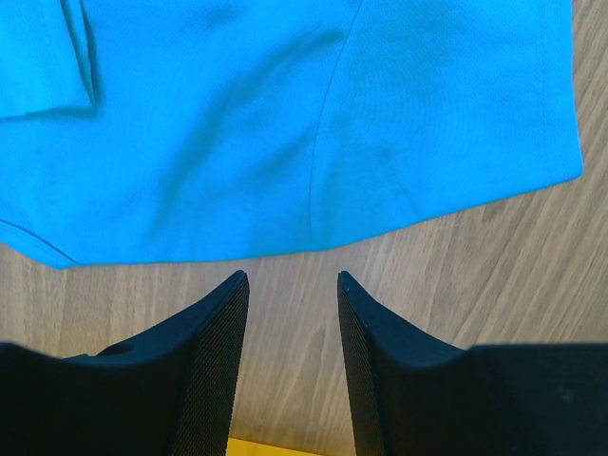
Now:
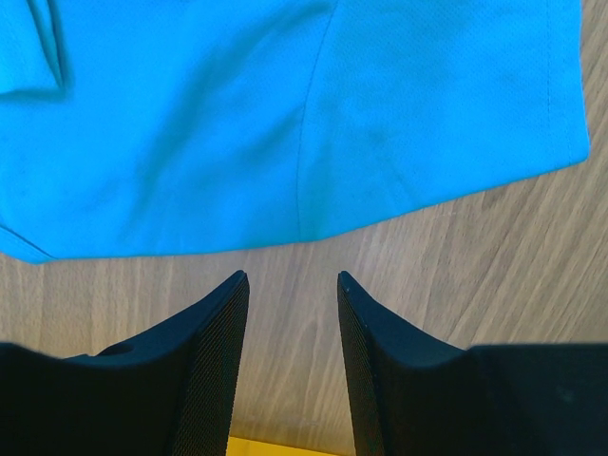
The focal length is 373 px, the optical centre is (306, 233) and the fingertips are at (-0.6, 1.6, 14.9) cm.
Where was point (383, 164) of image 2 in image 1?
[390, 179]
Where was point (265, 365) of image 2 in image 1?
[275, 369]
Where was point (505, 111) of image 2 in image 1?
[504, 131]
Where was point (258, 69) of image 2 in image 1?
[276, 91]
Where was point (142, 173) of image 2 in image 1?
[164, 185]
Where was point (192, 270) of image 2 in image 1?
[207, 277]
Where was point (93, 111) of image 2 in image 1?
[121, 128]
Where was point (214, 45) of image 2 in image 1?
[236, 69]
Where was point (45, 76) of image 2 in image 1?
[80, 95]
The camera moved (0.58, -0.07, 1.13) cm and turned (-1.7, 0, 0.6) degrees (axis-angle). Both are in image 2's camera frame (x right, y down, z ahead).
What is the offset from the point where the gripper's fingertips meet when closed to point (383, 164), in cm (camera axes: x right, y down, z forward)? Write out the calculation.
Same point in image 1: (390, 179)
Lens distortion: small
With the camera's turn undone = (390, 179) rotated by (1.7, 0, -0.6) degrees = (390, 167)
Parallax in x = 390 − 383 = 7 px, too small to triangulate
Depth ≈ 17.8 cm
Right of the camera = (x − centre x) × depth ÷ focal length = (383 − 306) × 17.8 ÷ 373 = 3.7 cm
Down from the camera = (y − centre y) × depth ÷ focal length = (164 − 233) × 17.8 ÷ 373 = -3.3 cm
Offset = (right, down, depth) − fingertips = (3.7, -3.3, 17.8) − (-0.6, 1.6, 14.9) = (4.3, -4.9, 2.9) cm
Would closing now pinch that exact spot? no
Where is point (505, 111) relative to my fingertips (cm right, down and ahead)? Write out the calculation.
Same point in image 1: (504, 131)
Lens distortion: small
With the camera's turn undone = (504, 131) rotated by (1.7, 0, -0.6) degrees = (505, 117)
Parallax in y = 117 − 111 = 6 px, too small to triangulate
Depth ≈ 16.9 cm
Right of the camera = (x − centre x) × depth ÷ focal length = (505 − 306) × 16.9 ÷ 373 = 9.0 cm
Down from the camera = (y − centre y) × depth ÷ focal length = (111 − 233) × 16.9 ÷ 373 = -5.5 cm
Offset = (right, down, depth) − fingertips = (9.0, -5.5, 16.9) − (-0.6, 1.6, 14.9) = (9.6, -7.1, 2.0) cm
Would closing now pinch that exact spot? no
